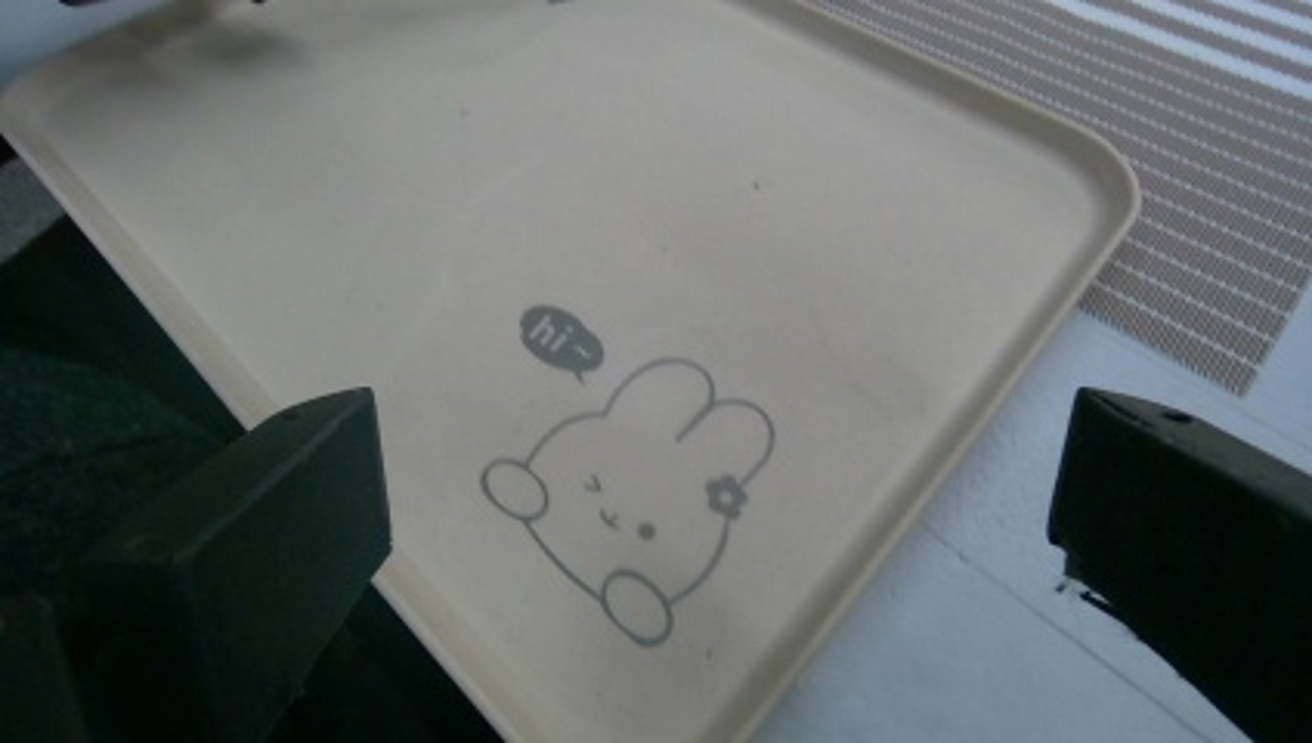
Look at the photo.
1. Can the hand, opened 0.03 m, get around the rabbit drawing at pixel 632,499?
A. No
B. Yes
A.
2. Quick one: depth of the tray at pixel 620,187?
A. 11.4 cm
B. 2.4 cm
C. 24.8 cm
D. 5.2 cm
C.
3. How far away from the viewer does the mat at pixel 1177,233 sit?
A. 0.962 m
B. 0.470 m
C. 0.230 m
C.
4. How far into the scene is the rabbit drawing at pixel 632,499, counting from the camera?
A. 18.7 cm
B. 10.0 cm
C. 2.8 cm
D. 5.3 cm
A.
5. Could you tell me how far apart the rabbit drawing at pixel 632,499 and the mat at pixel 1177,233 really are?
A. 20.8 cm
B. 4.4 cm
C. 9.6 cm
A.
